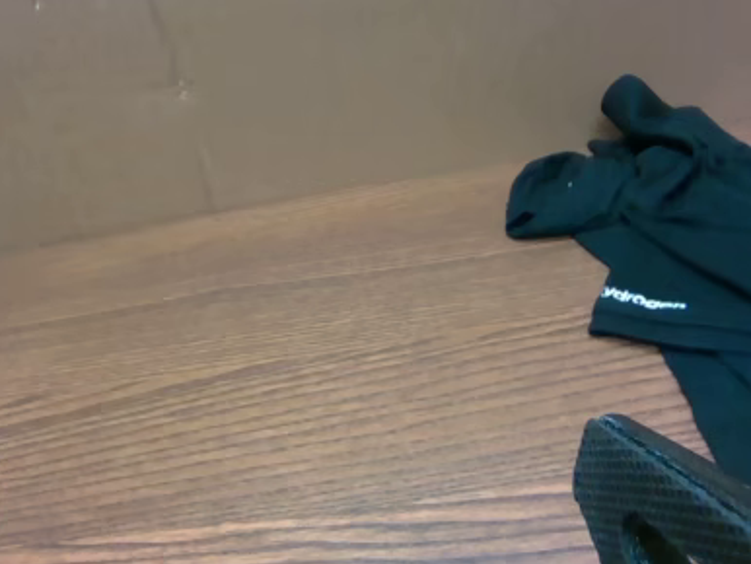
Does the end effector have to travel left to line up with the black cloth @ (748, 238)? Answer yes or no. Answer: No.
how much further does the gripper need to advance to be level with the black cloth @ (748, 238)
Give it in centimetres. Roughly is fine. Answer: 27 centimetres.
